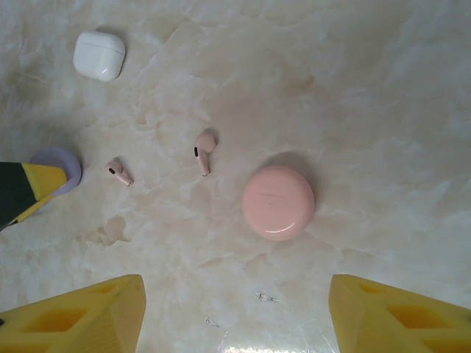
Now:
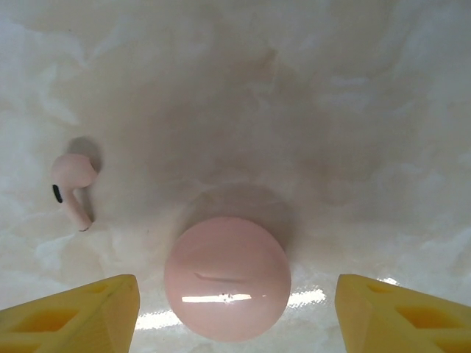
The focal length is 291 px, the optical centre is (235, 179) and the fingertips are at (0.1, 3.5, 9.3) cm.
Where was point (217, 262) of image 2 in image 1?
[269, 185]
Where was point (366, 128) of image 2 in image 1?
[368, 116]
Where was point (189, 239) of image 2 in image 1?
[257, 176]
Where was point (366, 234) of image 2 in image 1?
[368, 184]
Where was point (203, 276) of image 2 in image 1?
[261, 193]
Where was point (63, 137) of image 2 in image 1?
[202, 127]
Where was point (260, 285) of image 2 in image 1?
[293, 200]
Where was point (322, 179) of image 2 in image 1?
[340, 148]
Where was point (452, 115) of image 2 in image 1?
[426, 107]
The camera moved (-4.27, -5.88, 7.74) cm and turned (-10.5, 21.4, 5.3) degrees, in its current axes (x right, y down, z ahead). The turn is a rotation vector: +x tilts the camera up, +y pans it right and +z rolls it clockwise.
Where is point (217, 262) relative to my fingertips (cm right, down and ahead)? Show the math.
Same point in image 1: (269, 185)
Lens distortion: small
Without the rotation = (269, 185) rotated by (10.5, -21.4, -5.3) degrees = (156, 132)
Parallax in y = 132 − 262 = -130 px
Pixels from centre = 132 − 179 = -47 px
Depth = (focal length × move down − pixels from centre × move ahead) / parallax = (291 × (-5.88) − (-47) × 7.74) / (-130) = (-1711.08 − (-363.78)) / (-130) = -1347.3 / (-130) = 10.4 cm
Right of the camera = (x − centre x) × depth / focal length = (217 − 235) × 10.4 / 291 = -0.6 cm
Down from the camera = (y − centre y) × depth / focal length = (262 − 179) × 10.4 / 291 = 3.0 cm
Offset = (right, down, depth) − fingertips = (-0.6, 3.0, 10.4) − (0.1, 3.5, 9.3) = (-0.7, -0.5, 1.1) cm
Is that point where the fingertips would close? maybe
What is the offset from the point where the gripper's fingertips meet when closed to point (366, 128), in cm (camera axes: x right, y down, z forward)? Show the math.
Same point in image 1: (368, 116)
Lens distortion: small
Without the rotation = (368, 116) rotated by (10.5, -21.4, -5.3) degrees = (247, 58)
Parallax in x = 247 − 366 = -119 px
Pixels from centre = 247 − 235 = 12 px
Depth = (focal length × move right − pixels from centre × move ahead) / parallax = (291 × (-4.27) − 12 × 7.74) / (-119) = (-1242.57 − 92.88) / (-119) = -1335.45 / (-119) = 11.2 cm
Right of the camera = (x − centre x) × depth / focal length = (366 − 235) × 11.2 / 291 = 5.0 cm
Down from the camera = (y − centre y) × depth / focal length = (128 − 179) × 11.2 / 291 = -2.0 cm
Offset = (right, down, depth) − fingertips = (5.0, -2.0, 11.2) − (0.1, 3.5, 9.3) = (4.9, -5.5, 1.9) cm
Is that point where the fingertips would close? no
